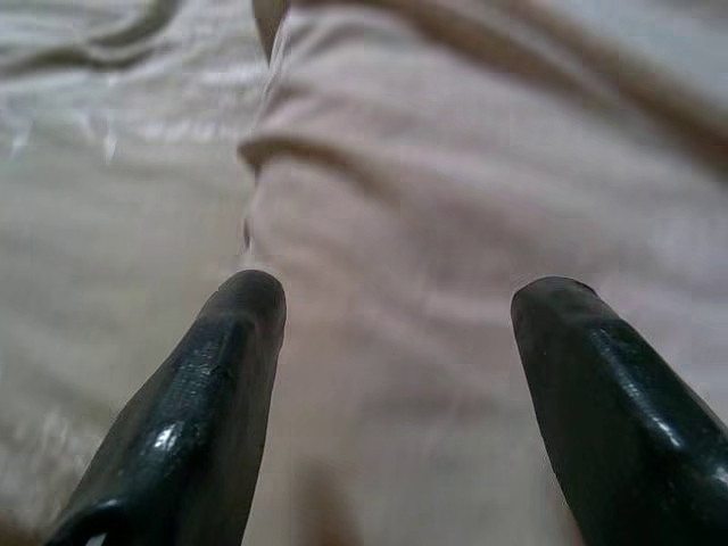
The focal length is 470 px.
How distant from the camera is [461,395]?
13.0cm

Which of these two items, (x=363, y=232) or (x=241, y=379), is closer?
(x=241, y=379)

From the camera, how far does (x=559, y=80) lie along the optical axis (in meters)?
0.175

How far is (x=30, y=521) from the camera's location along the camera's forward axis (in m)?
0.203

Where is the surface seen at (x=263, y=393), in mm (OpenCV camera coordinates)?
(-19, 21, 82)

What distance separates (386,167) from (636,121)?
0.092m

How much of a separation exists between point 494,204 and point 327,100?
0.082m

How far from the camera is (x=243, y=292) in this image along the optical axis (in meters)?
0.088

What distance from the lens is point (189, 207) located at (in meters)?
0.274

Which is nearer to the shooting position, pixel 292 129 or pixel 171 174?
pixel 292 129

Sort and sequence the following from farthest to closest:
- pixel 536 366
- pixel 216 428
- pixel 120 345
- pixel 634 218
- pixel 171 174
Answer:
pixel 171 174 > pixel 120 345 > pixel 634 218 > pixel 536 366 > pixel 216 428

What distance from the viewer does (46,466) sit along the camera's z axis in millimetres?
208

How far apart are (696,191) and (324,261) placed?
4.93 inches

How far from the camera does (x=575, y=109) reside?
0.170m

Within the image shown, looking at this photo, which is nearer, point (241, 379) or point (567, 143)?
point (241, 379)

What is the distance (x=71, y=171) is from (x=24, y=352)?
0.118 m

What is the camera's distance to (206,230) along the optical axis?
10.47 inches

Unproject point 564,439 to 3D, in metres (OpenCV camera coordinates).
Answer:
(0.033, 0.029, 0.079)

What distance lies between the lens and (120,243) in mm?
261

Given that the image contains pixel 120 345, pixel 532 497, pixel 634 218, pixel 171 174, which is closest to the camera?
pixel 532 497

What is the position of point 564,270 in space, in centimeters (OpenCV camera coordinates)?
(6.0, -0.1, 14.3)

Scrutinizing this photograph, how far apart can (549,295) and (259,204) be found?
0.421 ft

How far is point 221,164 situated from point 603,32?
219mm
